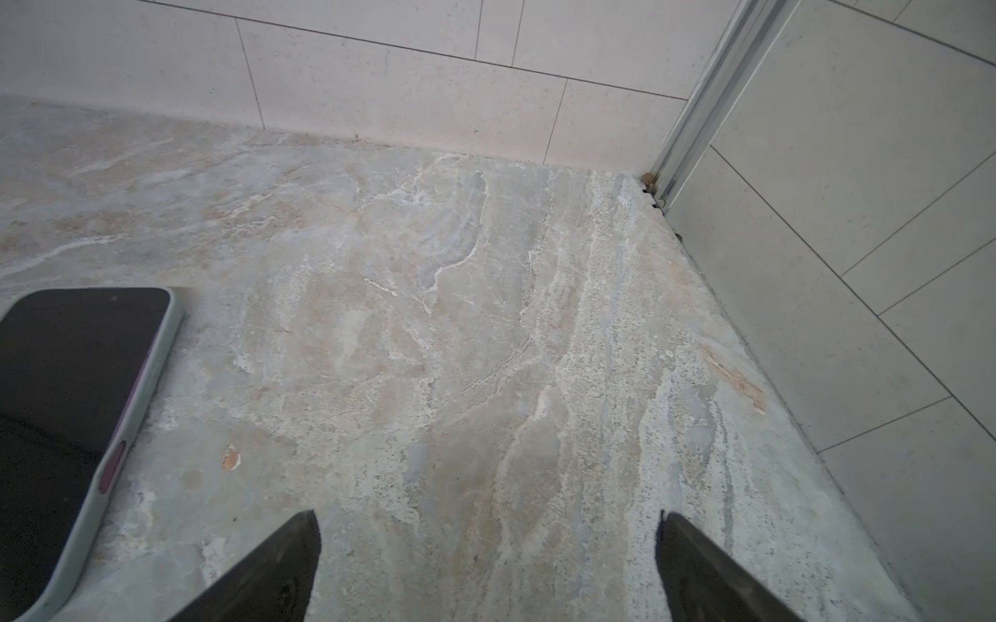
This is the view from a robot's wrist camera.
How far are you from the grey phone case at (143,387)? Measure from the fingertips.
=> 18.5 centimeters.
